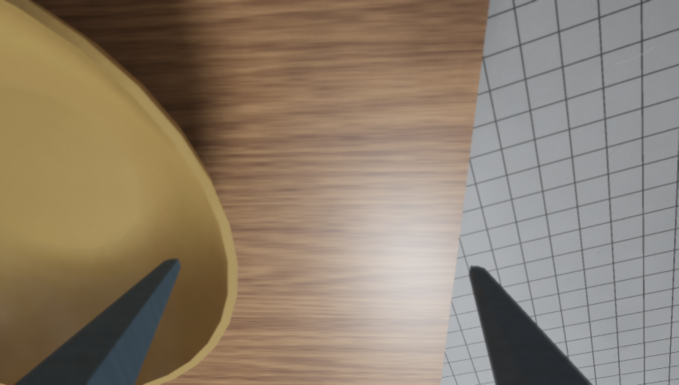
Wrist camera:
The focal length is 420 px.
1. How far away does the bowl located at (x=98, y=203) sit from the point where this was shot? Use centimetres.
about 17 centimetres
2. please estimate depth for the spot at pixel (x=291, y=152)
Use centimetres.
about 15 centimetres
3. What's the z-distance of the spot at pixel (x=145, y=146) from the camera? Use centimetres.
about 15 centimetres
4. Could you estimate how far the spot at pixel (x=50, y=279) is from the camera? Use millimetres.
about 185 millimetres
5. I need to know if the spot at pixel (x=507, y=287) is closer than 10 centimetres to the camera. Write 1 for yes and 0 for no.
0
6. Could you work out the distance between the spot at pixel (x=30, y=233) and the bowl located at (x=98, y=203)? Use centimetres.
about 4 centimetres
